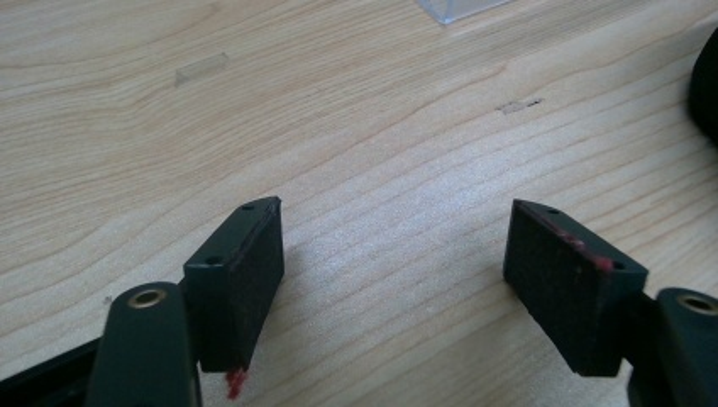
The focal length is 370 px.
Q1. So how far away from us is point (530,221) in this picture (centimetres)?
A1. 8.1

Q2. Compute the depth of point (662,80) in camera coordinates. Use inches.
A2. 5.8

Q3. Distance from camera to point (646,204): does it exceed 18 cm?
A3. no

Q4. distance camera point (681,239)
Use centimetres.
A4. 11.3

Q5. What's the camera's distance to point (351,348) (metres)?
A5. 0.097

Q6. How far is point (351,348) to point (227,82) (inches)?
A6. 4.4

